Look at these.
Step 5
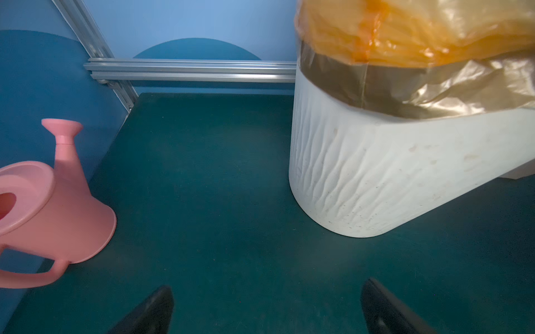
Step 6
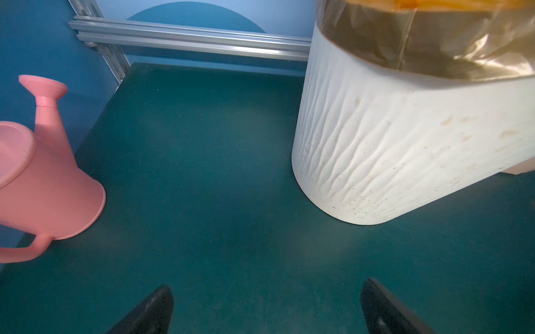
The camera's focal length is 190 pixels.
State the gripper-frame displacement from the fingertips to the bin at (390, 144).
right by 108 millimeters / up by 45 millimeters / forward by 91 millimeters
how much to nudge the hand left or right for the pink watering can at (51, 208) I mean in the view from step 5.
left by 244 millimeters
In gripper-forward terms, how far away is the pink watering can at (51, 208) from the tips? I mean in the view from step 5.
about 125 millimeters
